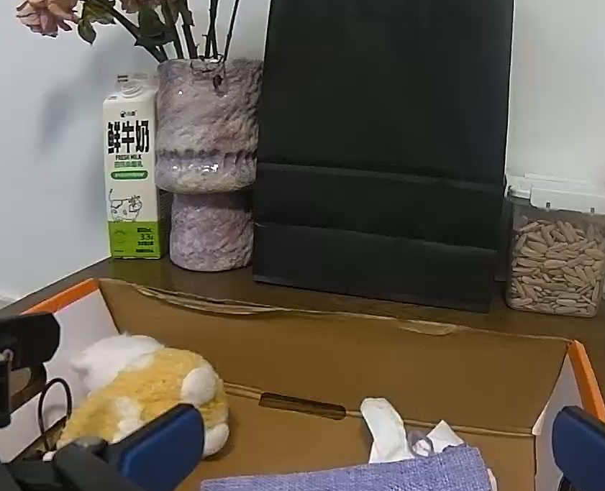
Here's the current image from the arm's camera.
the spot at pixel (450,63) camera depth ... 18.2 inches
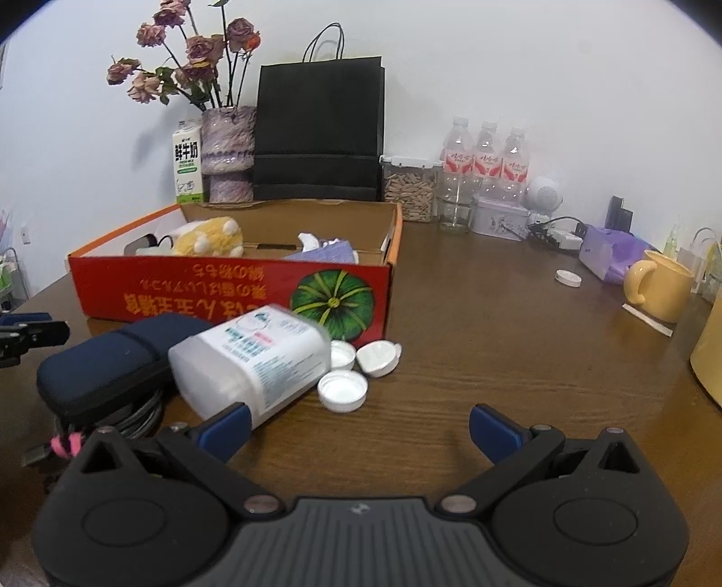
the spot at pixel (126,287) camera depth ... 9.7 inches
